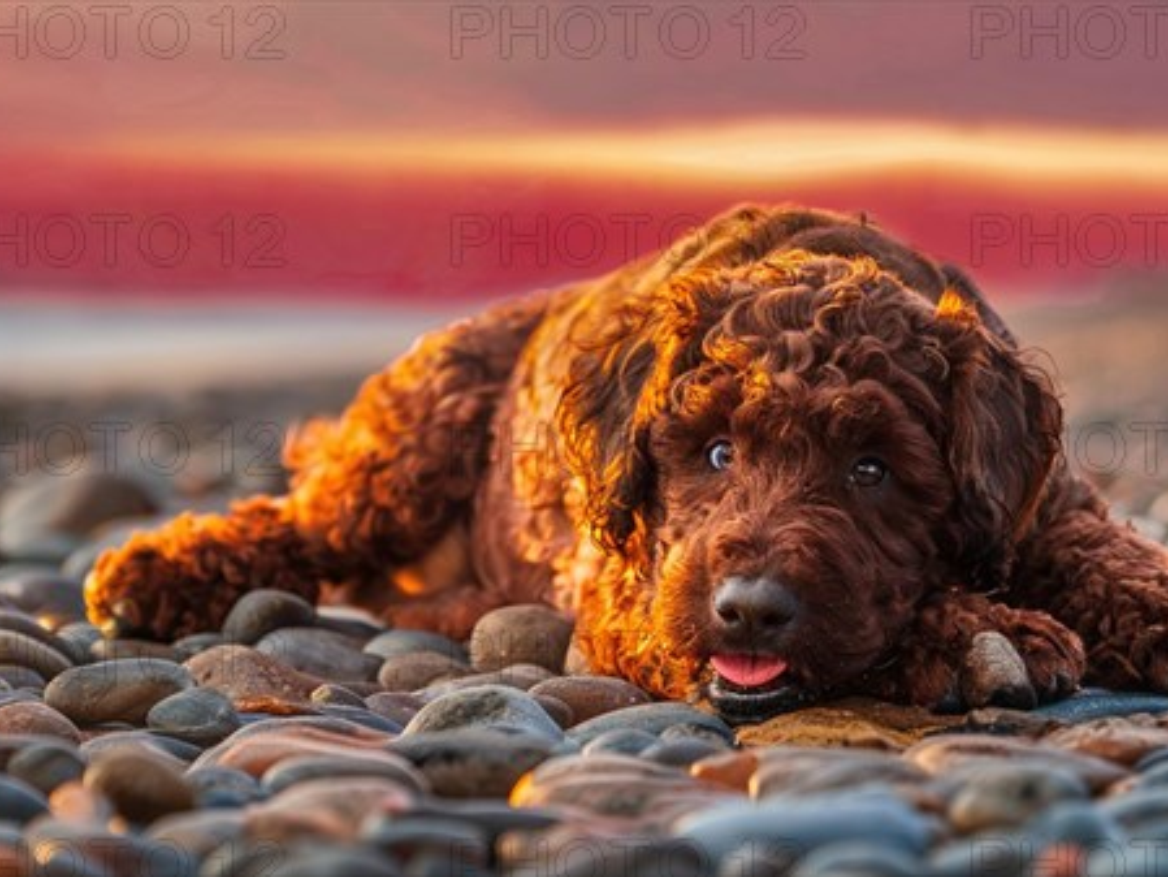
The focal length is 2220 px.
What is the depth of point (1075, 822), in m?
4.84
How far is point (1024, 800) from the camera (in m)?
5.09
